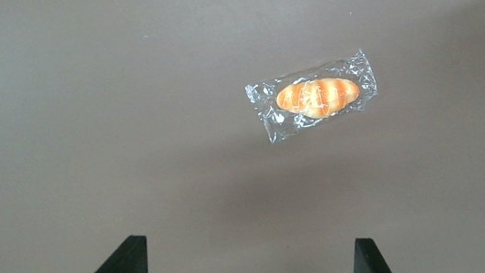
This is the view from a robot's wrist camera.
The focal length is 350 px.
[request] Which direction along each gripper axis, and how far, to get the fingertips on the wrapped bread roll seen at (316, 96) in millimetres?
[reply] Roughly 84 millimetres to the right, 8 millimetres up and 418 millimetres forward.
